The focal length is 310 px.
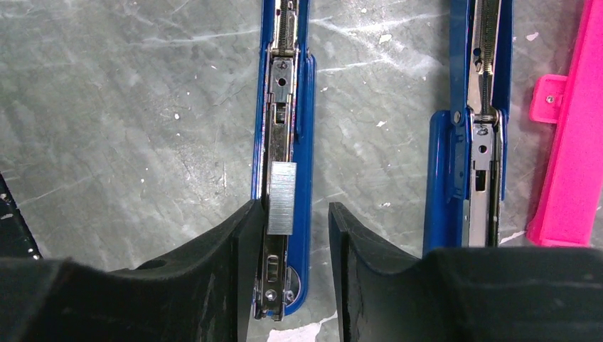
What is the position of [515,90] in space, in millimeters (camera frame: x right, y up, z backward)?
(119, 45, -175)

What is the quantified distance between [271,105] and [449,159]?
0.098 m

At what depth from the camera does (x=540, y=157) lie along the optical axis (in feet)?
0.577

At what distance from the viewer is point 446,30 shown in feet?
0.573

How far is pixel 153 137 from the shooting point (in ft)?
0.608

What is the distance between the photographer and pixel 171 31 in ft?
0.596

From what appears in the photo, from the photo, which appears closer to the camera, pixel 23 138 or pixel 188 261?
pixel 188 261

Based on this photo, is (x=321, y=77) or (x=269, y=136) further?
(x=321, y=77)

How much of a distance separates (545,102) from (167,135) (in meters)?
0.215

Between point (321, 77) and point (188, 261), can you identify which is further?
point (321, 77)

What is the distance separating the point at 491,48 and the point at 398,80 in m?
0.047

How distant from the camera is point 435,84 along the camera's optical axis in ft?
0.578

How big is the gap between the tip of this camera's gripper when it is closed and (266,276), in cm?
3.6

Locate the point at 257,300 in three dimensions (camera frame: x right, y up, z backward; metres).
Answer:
(-0.024, -0.063, -0.149)

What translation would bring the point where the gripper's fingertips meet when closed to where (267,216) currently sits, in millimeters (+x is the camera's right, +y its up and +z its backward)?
(-13, -4, 0)

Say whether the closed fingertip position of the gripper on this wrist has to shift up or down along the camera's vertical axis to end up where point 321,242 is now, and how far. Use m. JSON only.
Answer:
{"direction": "down", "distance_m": 0.025}

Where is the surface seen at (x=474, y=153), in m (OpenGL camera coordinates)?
(0.083, 0.008, -0.152)

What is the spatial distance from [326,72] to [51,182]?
182mm

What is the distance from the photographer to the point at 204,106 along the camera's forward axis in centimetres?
18.3

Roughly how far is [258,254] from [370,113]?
0.099m

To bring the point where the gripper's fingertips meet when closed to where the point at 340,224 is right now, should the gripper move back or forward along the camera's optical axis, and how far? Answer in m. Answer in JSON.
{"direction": "back", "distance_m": 0.042}

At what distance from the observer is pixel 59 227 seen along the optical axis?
0.191 metres

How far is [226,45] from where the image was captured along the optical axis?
181mm

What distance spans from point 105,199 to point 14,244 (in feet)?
0.215

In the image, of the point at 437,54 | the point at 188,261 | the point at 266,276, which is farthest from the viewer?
the point at 437,54

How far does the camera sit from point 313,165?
0.596 ft

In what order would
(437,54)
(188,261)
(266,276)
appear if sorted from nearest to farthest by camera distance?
(188,261) < (266,276) < (437,54)
